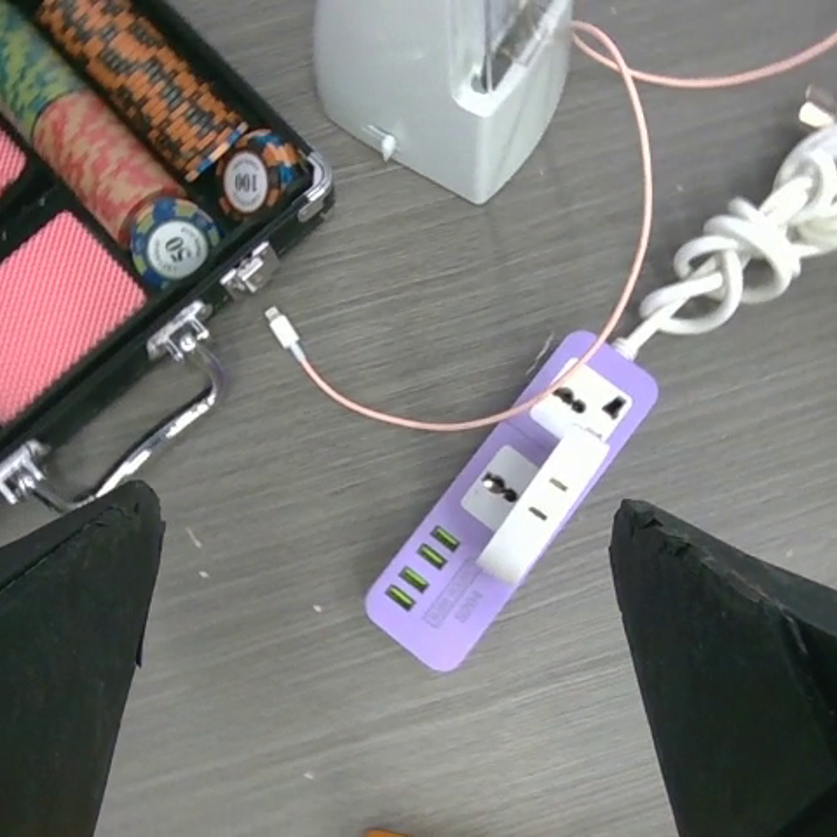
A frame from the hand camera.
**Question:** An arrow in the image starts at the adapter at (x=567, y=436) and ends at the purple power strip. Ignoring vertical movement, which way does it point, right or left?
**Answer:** left

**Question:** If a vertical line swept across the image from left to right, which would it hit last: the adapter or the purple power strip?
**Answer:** the adapter

